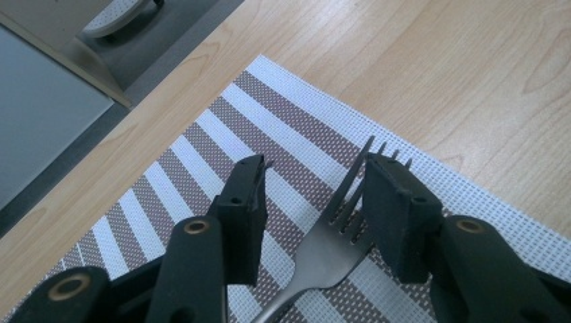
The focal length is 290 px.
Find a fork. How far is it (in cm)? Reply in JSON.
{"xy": [334, 246], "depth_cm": 11.9}
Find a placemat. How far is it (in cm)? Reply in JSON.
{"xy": [272, 117], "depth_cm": 16.1}
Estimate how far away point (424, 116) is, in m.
0.130
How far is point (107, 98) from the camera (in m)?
1.182
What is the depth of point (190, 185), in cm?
16.2
